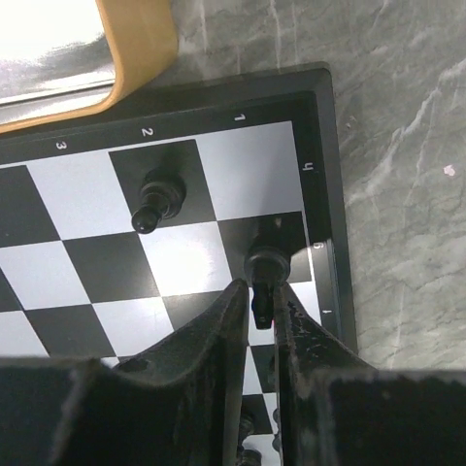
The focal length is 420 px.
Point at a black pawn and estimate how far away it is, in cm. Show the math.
Pixel: (163, 188)
Opposite edges: (139, 199), (178, 210)
Apparent size = √((178 - 139)² + (210 - 199)²) = 41 px
Real size ≈ 1.4 cm
Distance from the camera = focal length · real size / apparent size = 420 · 1.4 / 41 = 14.3 cm
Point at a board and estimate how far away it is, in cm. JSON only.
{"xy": [17, 272], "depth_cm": 17.2}
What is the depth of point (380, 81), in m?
0.143
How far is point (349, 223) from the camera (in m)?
0.172
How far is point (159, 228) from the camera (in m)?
0.159
